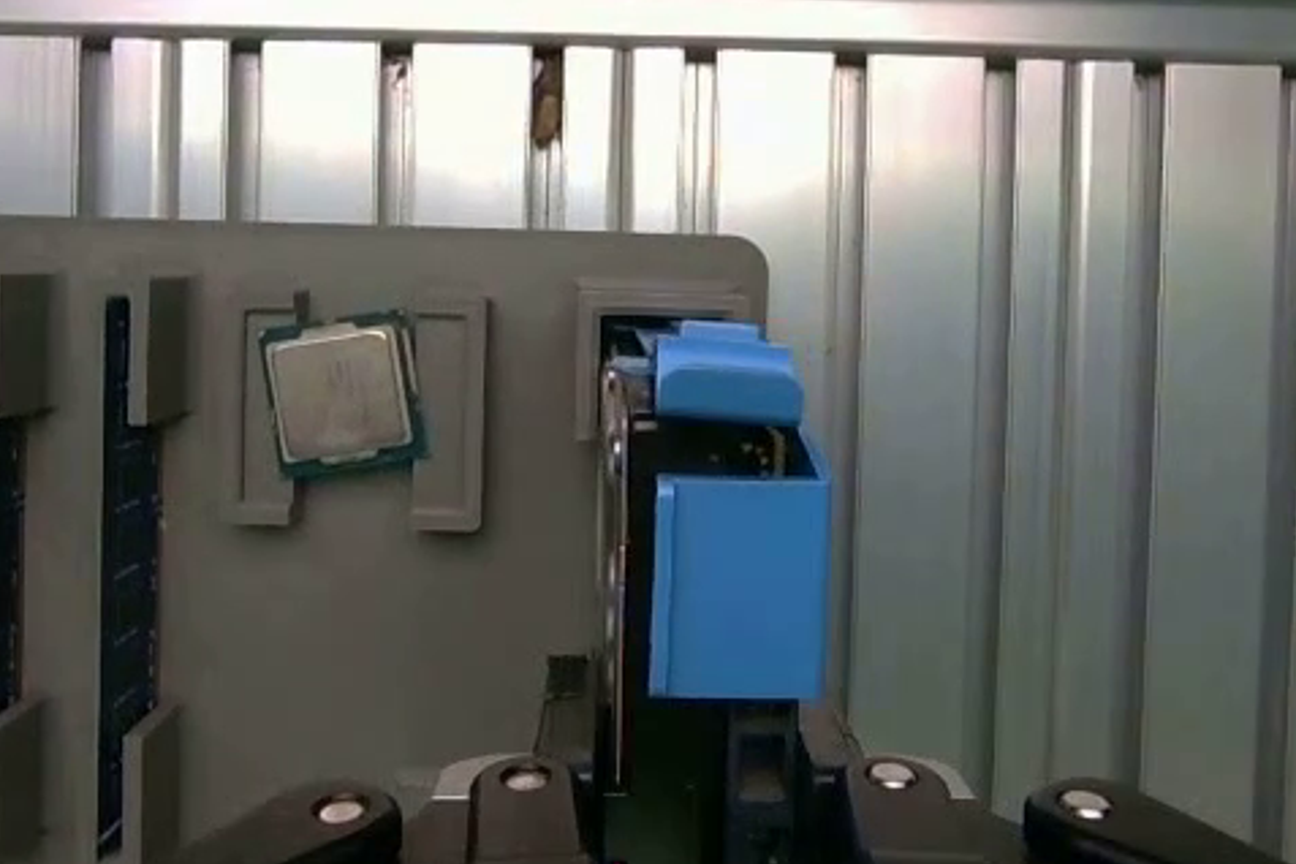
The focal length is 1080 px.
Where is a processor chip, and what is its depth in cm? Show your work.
Position in the image: (343, 389)
Edges: (272, 405), (414, 386)
Apparent size = √((414 - 272)² + (405 - 386)²) = 143 px
Real size ≈ 3.5 cm
Distance from the camera = focal length · real size / apparent size = 1080 · 3.5 / 143 = 26.4 cm
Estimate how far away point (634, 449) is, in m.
0.128
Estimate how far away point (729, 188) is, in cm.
28.4
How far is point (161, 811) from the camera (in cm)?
26.6
